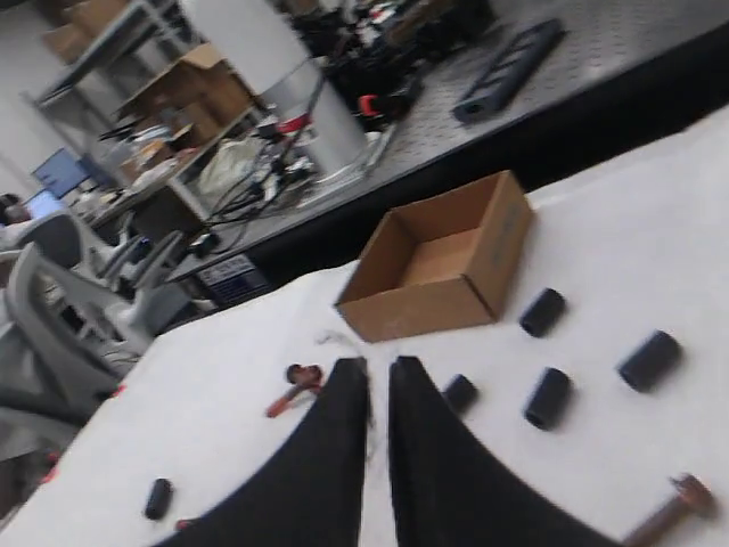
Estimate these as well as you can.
Question: Measure the straight-line distance from the box at (439, 268) to the spot at (33, 145).
Answer: 15.4 ft

Question: Measure the straight-line distance from the spot at (571, 119) to the spot at (547, 362).
Answer: 1.0 ft

Question: Measure the straight-line distance from the spot at (212, 130) to the spot at (169, 89).
Answer: 1.3 ft

Question: Measure the straight-line distance from the spot at (490, 78) to the spot at (187, 111).
Answer: 10.9 ft

Question: Identify whichever of the spot at (547, 362) and the box at (439, 268) lies farther from the camera.
Answer: The box at (439, 268)

Question: Tell me the distance from the viewpoint to the spot at (33, 145).
Answer: 14.1 ft

Question: Find the depth of the spot at (187, 111).
Answer: 12.0 ft

